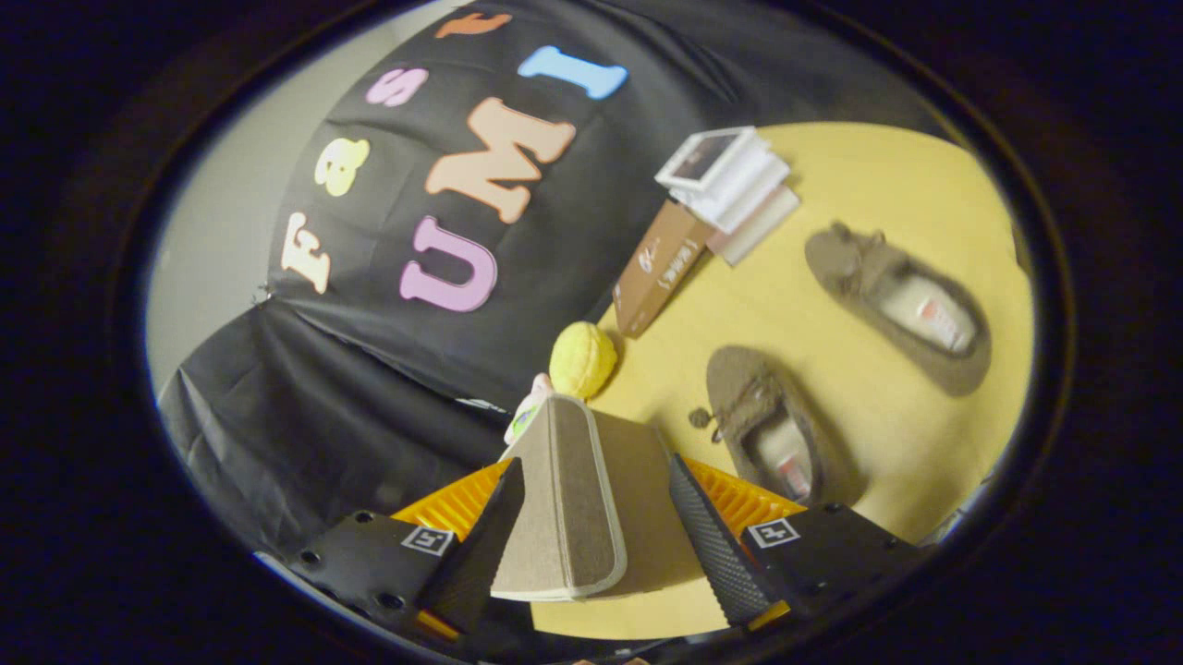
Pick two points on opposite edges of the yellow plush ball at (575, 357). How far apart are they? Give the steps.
Real size ~ 12.8 cm
Endpoints: (553, 348), (610, 373)
Size in the image = sqrt((610 - 553)**2 + (373 - 348)**2) = 62 px
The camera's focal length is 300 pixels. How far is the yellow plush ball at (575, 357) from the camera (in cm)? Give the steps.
Depth = focal length * real size / size in the image = 300 * 12.8 / 62 = 61.9 cm
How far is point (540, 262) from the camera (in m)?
0.899
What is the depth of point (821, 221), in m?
0.296
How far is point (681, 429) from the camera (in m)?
0.375
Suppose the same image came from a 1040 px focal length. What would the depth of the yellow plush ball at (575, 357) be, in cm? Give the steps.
Depth = focal length * real size / size in the image = 1040 * 12.8 / 62 = 214.7 cm
